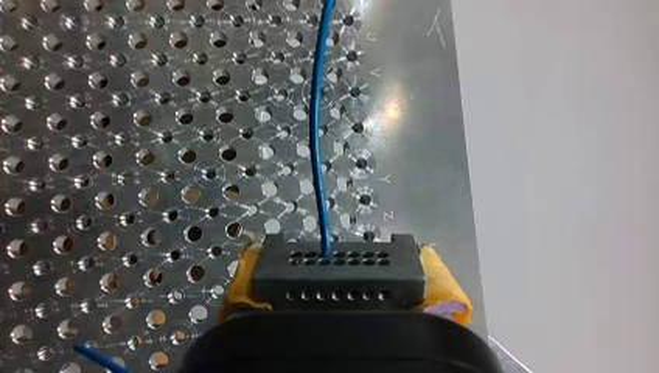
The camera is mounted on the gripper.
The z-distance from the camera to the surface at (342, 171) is 10 inches.
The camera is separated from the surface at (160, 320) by 9 inches.
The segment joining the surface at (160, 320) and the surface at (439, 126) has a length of 7 inches.
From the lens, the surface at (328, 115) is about 10 inches away.
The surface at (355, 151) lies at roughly 10 inches from the camera.
